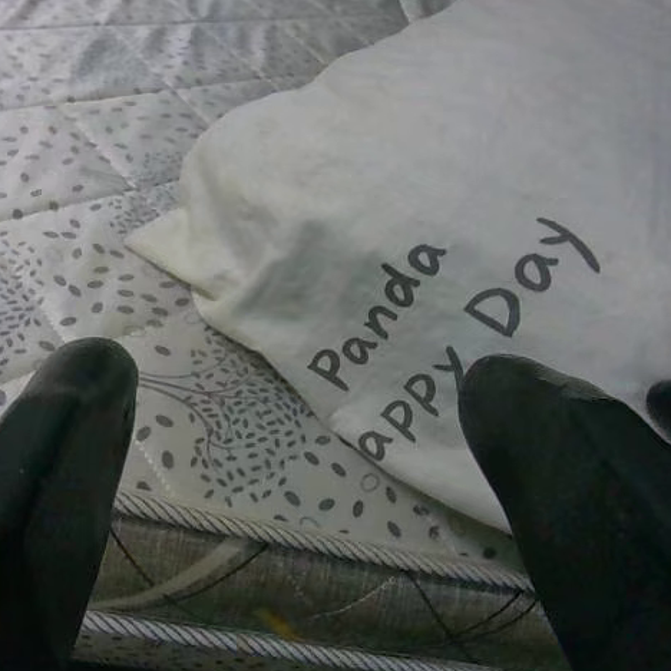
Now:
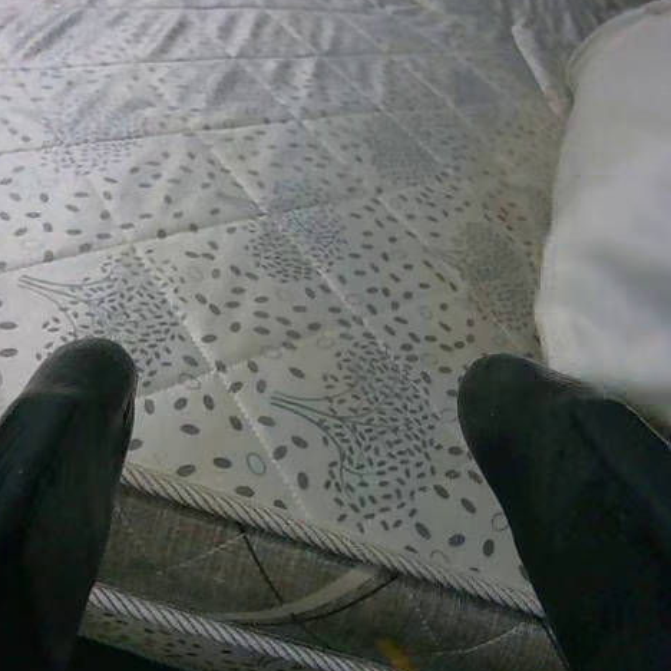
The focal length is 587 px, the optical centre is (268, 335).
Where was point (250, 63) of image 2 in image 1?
[121, 30]
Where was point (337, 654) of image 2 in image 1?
[219, 628]
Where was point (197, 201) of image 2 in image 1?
[58, 178]
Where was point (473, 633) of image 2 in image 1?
[345, 592]
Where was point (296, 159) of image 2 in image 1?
[168, 130]
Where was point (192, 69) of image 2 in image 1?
[56, 37]
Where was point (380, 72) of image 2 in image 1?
[261, 38]
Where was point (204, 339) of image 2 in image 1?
[63, 322]
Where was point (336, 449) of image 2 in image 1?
[203, 425]
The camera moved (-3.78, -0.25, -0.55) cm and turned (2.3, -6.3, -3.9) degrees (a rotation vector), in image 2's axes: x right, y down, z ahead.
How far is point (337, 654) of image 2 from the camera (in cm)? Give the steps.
In image 1: (219, 628)
Lens distortion: small
Without the rotation = (219, 628) rotated by (-2.3, 6.3, 3.9) degrees = (262, 655)
Shift in x = 262 − 337 = -75 px
Pixels from centre = 262 − 268 = -6 px
Depth = (focal length × move right − pixels from centre × move ahead) / shift = (587 × (-3.78) − (-6) × (-0.55)) / (-75) = (-2218.86 − 3.3) / (-75) = -2222.16 / (-75) = 29.6 cm
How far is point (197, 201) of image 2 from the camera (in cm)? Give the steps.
In image 1: (58, 178)
Lens distortion: small
Without the rotation = (58, 178) rotated by (-2.3, 6.3, 3.9) degrees = (140, 196)
Shift in x = 140 − 197 = -57 px
Pixels from centre = 140 − 268 = -128 px
Depth = (focal length × move right − pixels from centre × move ahead) / shift = (587 × (-3.78) − (-128) × (-0.55)) / (-57) = (-2218.86 − 70.4) / (-57) = -2289.26 / (-57) = 40.2 cm
